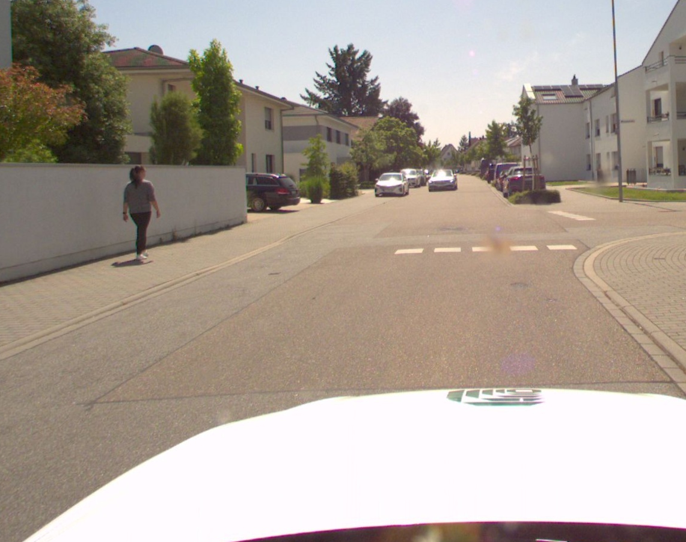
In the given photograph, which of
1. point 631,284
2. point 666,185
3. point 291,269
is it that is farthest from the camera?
point 666,185

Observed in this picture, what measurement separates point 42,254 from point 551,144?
156 feet

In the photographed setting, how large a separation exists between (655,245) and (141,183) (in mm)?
9564

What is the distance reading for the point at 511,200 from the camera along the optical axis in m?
24.1

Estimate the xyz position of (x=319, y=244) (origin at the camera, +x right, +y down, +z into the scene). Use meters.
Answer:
(-0.39, -0.57, 12.95)

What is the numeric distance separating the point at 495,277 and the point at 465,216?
31.6ft

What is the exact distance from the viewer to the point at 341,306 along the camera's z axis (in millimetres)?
7038

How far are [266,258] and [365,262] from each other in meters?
2.36

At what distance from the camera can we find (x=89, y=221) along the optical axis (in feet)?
39.9

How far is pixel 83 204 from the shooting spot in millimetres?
11980

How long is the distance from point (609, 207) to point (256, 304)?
14888mm

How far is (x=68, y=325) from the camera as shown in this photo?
24.3 feet

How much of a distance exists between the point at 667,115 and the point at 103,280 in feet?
89.9

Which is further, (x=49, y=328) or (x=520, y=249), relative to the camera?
(x=520, y=249)

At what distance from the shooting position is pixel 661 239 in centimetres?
1026

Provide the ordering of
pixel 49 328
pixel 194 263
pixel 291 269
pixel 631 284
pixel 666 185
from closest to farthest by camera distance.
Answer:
pixel 631 284 < pixel 49 328 < pixel 291 269 < pixel 194 263 < pixel 666 185

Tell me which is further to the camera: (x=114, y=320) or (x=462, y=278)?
(x=462, y=278)

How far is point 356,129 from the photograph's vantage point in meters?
62.4

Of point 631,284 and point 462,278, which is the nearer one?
point 631,284

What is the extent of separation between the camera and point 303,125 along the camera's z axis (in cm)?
4982

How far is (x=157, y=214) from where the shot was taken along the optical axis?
12324 mm

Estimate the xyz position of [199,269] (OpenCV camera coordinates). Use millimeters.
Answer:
(-2251, -99, 10769)

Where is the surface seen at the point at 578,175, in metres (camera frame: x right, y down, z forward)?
(21.86, -8.41, 50.57)
